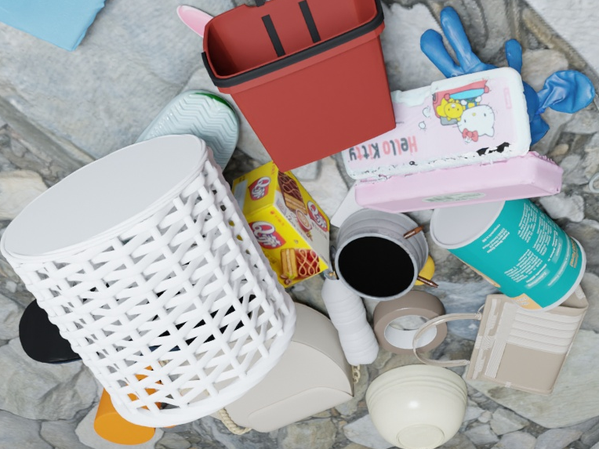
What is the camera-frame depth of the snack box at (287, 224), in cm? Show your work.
Opposite edges: (260, 166), (316, 274)
Physical size across the line of sight ≈ 12.9 cm
Size in the image = √((316 - 260)² + (274 - 166)²) = 122 px
Focal length ≈ 720 px
Distance = focal length × physical size / size in the image = 720 × 12.9 / 122 = 76.1 cm
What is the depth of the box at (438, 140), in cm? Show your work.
Opposite edges: (346, 198), (562, 173)
Physical size across the line of sight ≈ 20.4 cm
Size in the image = √((562 - 346)² + (198 - 173)²) = 217 px
Distance = focal length × physical size / size in the image = 720 × 20.4 / 217 = 67.7 cm
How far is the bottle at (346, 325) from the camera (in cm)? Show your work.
Opposite edges: (332, 273), (367, 364)
Physical size across the line of sight ≈ 12.0 cm
Size in the image = √((367 - 332)² + (364 - 273)²) = 97 px
Distance = focal length × physical size / size in the image = 720 × 12.0 / 97 = 89.1 cm
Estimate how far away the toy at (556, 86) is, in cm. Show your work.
Opposite edges: (443, 8), (576, 112)
Physical size across the line of sight ≈ 15.5 cm
Size in the image = √((576 - 443)² + (112 - 8)²) = 169 px
Distance = focal length × physical size / size in the image = 720 × 15.5 / 169 = 66.0 cm
